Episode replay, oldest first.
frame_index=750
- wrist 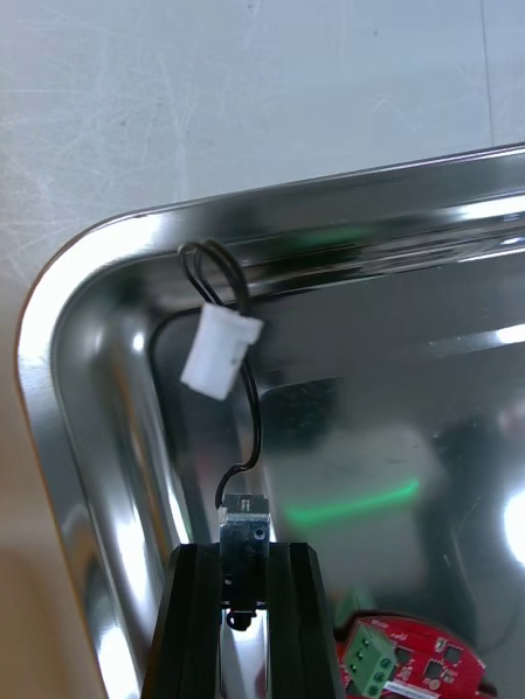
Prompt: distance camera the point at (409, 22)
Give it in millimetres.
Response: 132 mm

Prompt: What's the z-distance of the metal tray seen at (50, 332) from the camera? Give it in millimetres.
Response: 113 mm

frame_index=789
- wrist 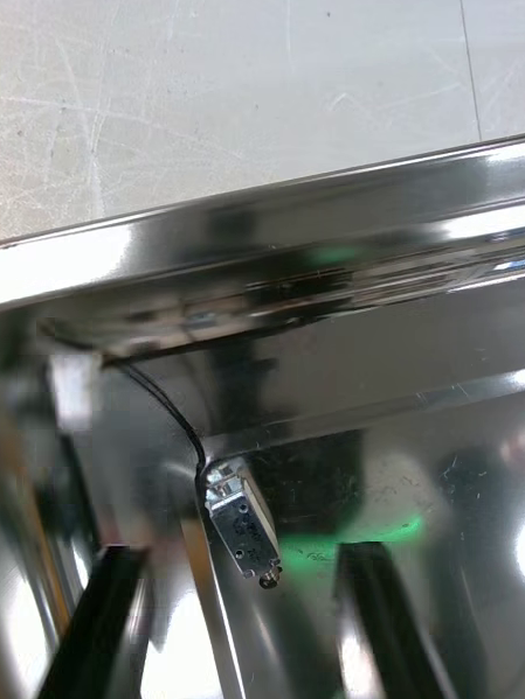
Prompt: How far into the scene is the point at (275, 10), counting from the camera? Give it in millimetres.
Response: 106 mm

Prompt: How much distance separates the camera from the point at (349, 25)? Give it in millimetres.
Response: 107 mm

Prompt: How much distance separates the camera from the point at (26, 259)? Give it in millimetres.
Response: 80 mm

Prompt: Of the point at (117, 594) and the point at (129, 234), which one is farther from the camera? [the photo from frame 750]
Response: the point at (117, 594)

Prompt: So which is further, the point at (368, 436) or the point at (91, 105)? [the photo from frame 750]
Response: the point at (368, 436)

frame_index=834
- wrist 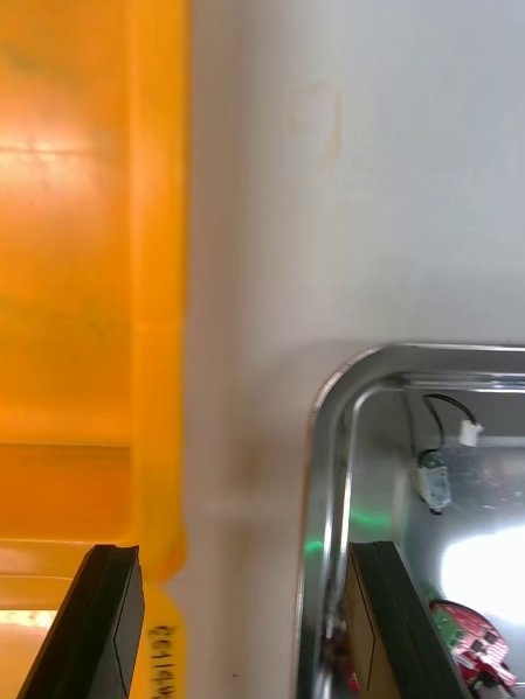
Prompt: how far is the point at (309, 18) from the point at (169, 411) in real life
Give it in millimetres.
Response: 168 mm

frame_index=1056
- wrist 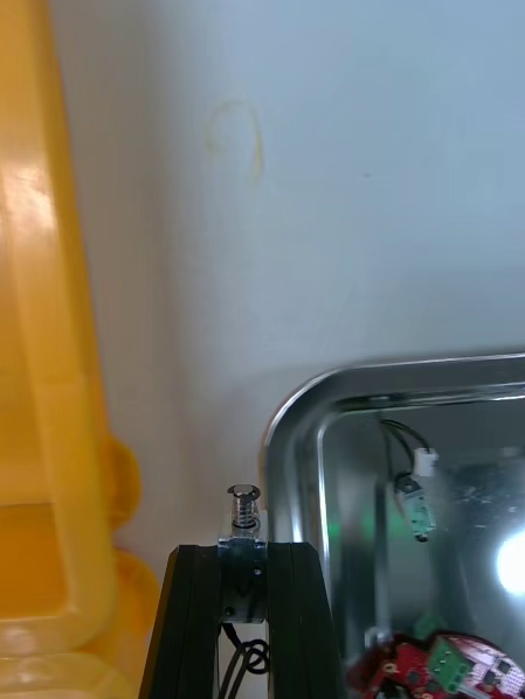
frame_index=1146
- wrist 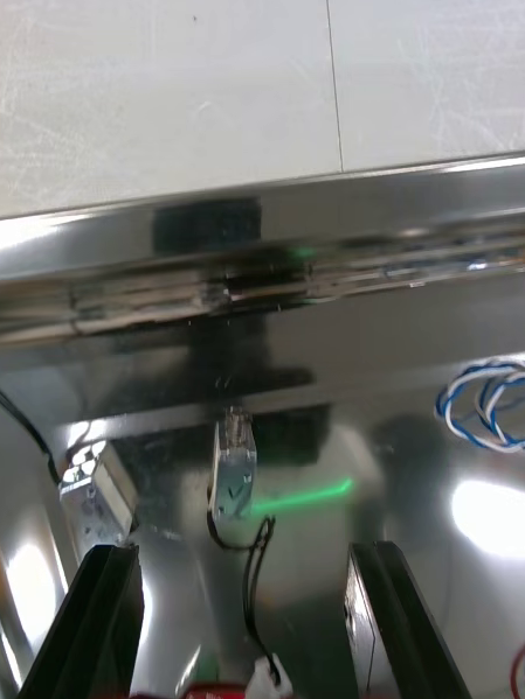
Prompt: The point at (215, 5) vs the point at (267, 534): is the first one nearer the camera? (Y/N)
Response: Y

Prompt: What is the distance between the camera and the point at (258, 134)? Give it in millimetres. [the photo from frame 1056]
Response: 184 mm

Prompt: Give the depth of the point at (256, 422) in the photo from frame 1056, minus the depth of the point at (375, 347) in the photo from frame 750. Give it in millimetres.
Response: 59 mm

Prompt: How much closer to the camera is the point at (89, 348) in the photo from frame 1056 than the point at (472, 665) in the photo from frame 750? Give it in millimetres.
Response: 35 mm

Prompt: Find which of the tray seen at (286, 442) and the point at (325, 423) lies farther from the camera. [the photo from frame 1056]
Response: the point at (325, 423)

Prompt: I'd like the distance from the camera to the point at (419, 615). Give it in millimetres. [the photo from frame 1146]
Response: 80 mm

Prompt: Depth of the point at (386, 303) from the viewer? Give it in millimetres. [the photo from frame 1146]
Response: 125 mm

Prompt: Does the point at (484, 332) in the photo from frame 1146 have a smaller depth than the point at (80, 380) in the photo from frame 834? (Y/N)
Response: Y

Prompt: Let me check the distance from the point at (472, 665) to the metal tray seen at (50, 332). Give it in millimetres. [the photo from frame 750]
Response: 188 mm

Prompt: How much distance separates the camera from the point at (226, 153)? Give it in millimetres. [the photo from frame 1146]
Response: 112 mm

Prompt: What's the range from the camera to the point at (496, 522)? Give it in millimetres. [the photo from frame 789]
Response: 126 mm

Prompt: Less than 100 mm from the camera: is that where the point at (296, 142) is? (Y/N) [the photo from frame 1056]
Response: N

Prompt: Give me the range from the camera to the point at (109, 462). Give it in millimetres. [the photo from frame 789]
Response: 117 mm

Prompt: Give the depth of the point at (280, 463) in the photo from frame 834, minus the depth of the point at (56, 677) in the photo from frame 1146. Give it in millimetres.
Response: 161 mm

